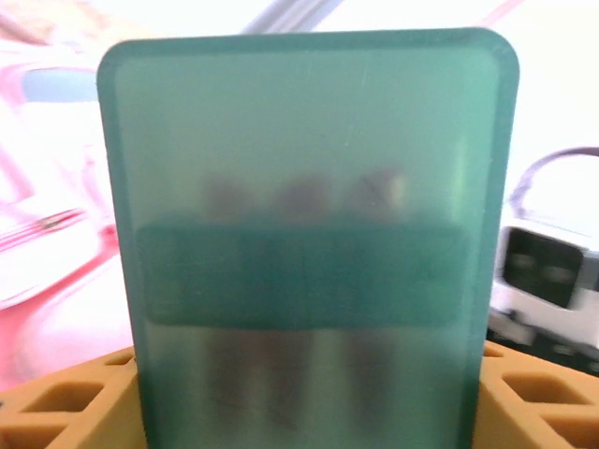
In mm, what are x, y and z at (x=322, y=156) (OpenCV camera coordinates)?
(4, -11, 61)

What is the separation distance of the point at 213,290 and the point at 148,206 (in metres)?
0.019

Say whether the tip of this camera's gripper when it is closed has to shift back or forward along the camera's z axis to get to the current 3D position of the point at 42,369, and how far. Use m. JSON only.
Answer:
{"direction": "forward", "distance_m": 0.111}

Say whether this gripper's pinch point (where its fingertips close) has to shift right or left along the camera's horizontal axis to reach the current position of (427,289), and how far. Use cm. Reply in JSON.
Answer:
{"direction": "right", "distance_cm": 2.3}

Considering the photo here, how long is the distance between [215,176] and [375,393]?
0.051 meters

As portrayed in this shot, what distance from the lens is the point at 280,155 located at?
0.202ft

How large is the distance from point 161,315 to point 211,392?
0.018m

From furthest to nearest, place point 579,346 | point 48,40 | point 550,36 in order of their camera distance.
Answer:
point 550,36 > point 48,40 > point 579,346

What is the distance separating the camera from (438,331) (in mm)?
66

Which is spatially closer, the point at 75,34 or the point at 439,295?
the point at 439,295

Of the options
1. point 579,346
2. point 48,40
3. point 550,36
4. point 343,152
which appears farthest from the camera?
point 550,36

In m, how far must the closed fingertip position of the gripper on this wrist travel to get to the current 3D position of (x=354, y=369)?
0.028

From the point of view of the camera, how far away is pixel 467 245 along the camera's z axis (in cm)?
6.3

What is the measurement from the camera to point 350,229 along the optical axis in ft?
0.209

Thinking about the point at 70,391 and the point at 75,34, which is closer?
the point at 70,391

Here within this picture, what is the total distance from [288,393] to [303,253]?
1.12 inches

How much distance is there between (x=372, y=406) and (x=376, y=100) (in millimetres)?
56

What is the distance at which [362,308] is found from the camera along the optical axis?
0.066 m

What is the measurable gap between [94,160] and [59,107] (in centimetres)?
6.6

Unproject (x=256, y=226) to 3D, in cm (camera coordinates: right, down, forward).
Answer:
(-0.7, 0.1, 6.5)

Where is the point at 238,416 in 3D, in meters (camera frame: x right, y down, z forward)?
(-0.011, 0.039, 0.072)

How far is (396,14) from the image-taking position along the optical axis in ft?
2.340

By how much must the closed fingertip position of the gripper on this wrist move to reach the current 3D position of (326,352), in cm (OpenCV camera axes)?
(0.5, -1.0, -2.5)

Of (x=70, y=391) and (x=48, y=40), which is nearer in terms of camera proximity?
(x=70, y=391)

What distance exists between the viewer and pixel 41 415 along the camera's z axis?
60 millimetres

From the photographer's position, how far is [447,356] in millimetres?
67

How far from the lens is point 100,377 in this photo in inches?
2.87
